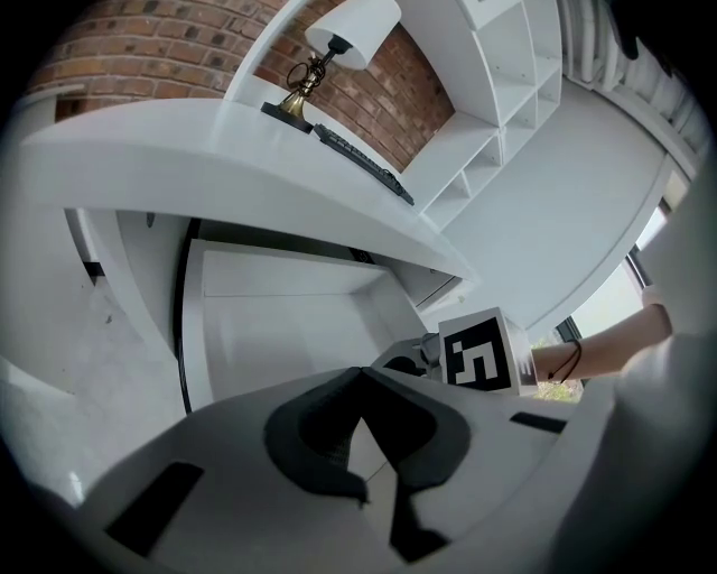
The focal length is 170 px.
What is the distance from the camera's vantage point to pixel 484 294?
88.7cm

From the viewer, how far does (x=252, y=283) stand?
0.639 ft

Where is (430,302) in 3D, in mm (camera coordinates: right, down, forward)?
(157, 33, 342)

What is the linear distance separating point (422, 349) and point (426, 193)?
68.0 cm

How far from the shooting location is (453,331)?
139mm

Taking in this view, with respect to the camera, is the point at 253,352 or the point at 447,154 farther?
the point at 447,154

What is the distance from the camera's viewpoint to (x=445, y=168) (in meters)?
0.562

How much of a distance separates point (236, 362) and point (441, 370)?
0.699 feet

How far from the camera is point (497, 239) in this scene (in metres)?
0.800

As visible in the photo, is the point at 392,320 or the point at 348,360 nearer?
the point at 348,360

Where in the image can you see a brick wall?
[168,44]

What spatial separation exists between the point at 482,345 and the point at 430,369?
0.063m

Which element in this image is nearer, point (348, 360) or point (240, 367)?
point (240, 367)

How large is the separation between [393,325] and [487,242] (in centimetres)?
90.1

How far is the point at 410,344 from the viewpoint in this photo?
202mm

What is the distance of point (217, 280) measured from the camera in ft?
0.532

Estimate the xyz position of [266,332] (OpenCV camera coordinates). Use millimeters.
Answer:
(-116, 59, 199)

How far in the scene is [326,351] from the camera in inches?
9.59
